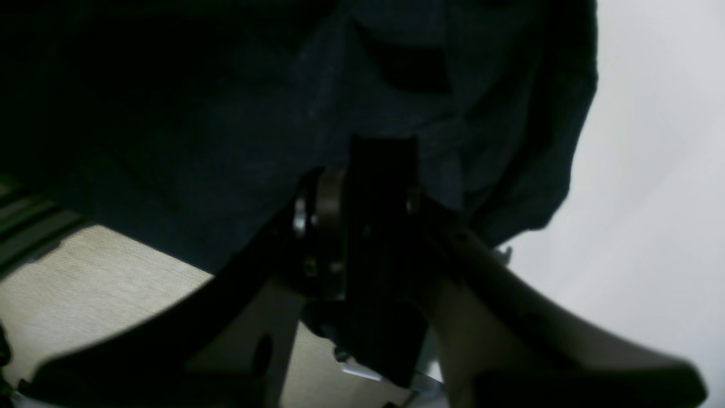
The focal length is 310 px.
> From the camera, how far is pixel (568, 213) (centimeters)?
21.4
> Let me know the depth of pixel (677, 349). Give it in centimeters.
26.6
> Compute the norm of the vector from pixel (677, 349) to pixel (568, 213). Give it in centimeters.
18.6
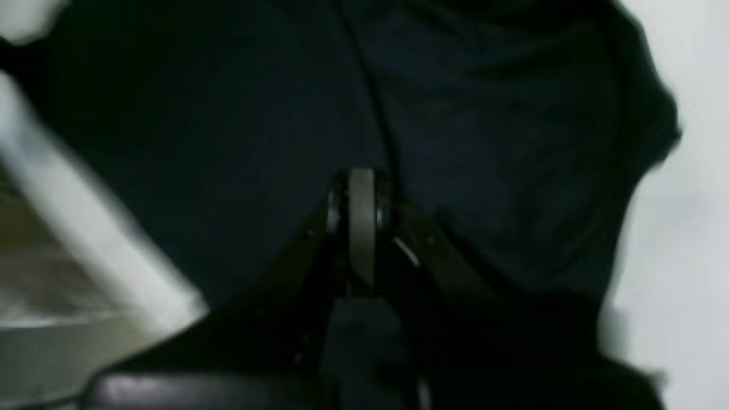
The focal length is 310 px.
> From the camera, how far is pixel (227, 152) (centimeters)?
28.7
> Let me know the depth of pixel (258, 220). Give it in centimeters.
27.6
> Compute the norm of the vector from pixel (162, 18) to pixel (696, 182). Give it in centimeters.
47.6
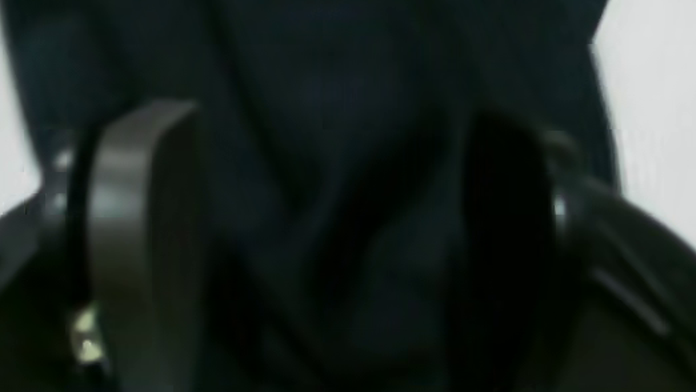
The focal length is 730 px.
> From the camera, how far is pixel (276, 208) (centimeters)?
17.8
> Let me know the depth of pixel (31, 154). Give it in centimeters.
21.0
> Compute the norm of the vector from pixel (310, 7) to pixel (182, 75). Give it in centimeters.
3.9
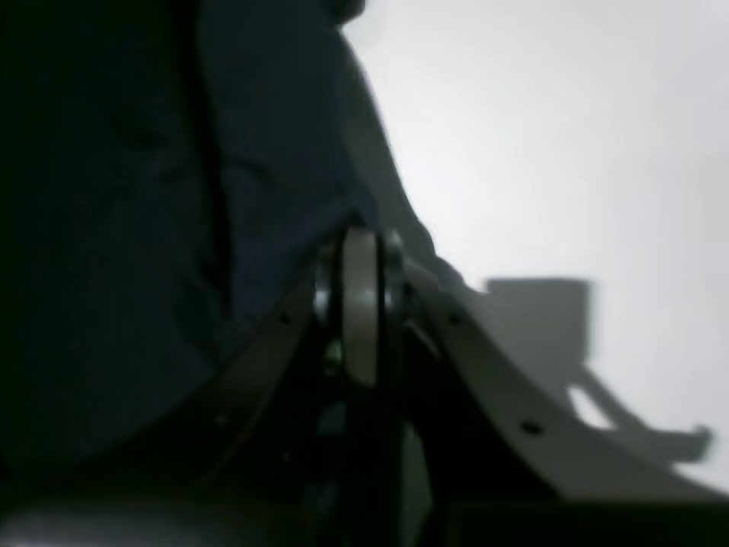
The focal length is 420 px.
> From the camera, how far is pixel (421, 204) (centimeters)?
18.3
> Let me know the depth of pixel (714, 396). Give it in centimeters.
16.8
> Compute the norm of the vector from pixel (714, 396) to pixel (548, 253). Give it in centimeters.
8.8
